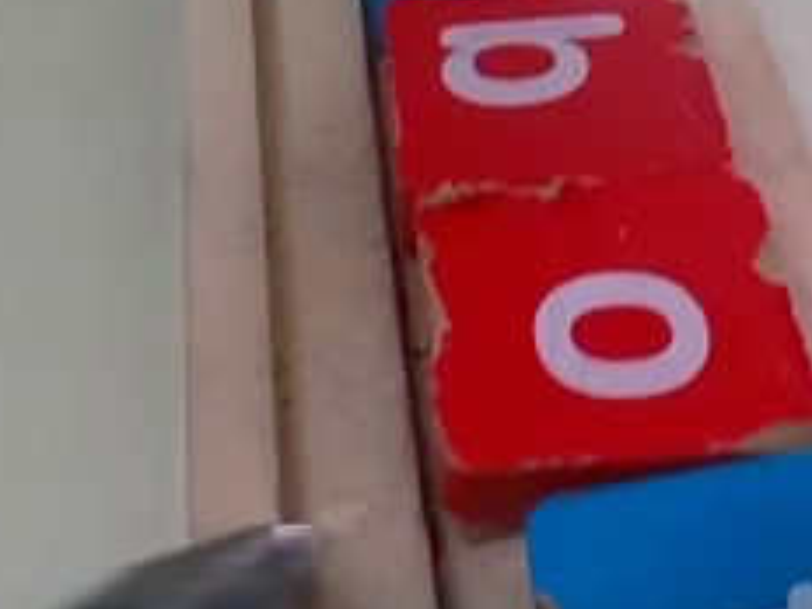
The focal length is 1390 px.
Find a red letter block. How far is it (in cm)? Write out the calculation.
Location: (533, 89)
Edges: (390, 105), (706, 63)
Apparent size = √((706 − 390)² + (105 − 63)²) = 319 px
True size ≈ 3.0 cm
Distance from the camera = focal length × true size / apparent size = 1390 × 3.0 / 319 = 13.1 cm
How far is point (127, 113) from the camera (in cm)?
14.2
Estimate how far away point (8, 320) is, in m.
0.126
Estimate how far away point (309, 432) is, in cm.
11.6
